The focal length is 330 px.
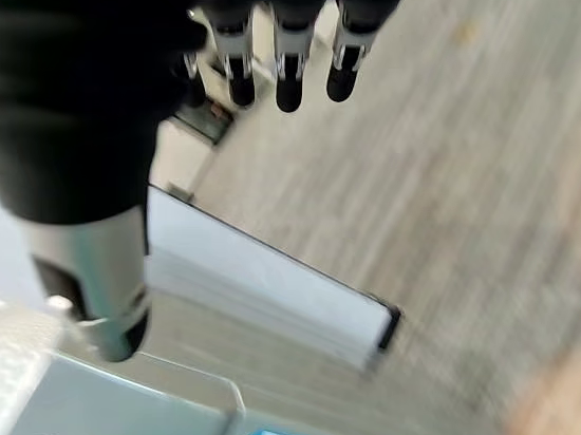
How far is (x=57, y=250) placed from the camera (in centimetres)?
6.0

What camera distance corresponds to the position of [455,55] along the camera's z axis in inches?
55.51

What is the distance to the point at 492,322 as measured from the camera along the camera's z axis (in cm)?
74.8

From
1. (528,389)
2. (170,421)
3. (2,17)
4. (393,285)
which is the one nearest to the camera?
(2,17)

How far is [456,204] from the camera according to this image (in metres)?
0.989

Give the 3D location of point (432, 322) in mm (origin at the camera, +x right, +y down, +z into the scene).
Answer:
(352, 262, 857)

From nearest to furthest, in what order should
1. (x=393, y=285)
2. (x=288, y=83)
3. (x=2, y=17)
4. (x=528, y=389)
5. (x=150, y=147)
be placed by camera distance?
(x=2, y=17), (x=150, y=147), (x=288, y=83), (x=528, y=389), (x=393, y=285)

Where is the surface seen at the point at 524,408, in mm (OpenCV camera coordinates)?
(419, 343, 624)

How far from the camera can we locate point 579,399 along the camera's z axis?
56.7 centimetres

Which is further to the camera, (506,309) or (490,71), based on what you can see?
(490,71)

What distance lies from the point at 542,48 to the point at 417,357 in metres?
0.975

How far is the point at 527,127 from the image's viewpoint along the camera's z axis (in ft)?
3.079

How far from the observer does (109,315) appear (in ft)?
0.242

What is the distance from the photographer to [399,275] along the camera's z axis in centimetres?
101.8

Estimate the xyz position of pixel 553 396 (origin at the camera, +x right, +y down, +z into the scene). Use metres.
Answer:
(0.451, 0.309, 0.599)

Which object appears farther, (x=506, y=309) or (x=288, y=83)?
(x=506, y=309)

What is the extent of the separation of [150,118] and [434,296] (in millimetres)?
946

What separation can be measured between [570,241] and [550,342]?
0.213 m

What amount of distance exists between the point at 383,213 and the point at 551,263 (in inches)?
21.78

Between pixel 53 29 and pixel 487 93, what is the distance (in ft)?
4.378

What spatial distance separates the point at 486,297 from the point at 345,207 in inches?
28.97

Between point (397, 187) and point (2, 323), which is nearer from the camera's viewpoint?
point (2, 323)

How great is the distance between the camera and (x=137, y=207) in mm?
65
